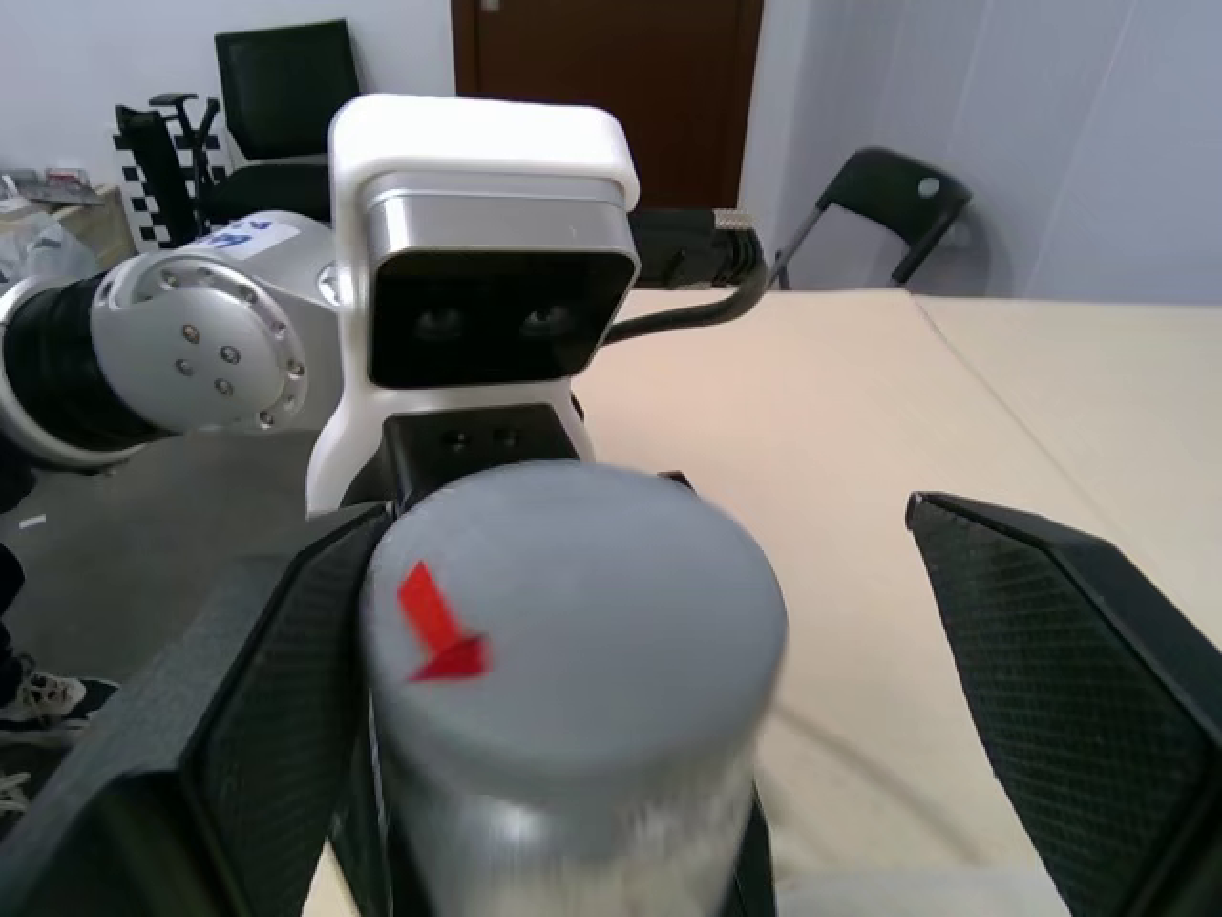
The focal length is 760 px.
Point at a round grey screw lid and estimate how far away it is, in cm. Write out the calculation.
Pixel: (575, 604)
Opposite edges: (364, 643), (783, 607)
Size in the image = sqrt((783 - 364)^2 + (643 - 607)^2) = 421 px
True size ≈ 4.5 cm
Depth = focal length * true size / size in the image = 760 * 4.5 / 421 = 8.1 cm
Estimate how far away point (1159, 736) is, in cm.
5.9
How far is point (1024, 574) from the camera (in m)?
0.077
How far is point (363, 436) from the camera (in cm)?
15.0
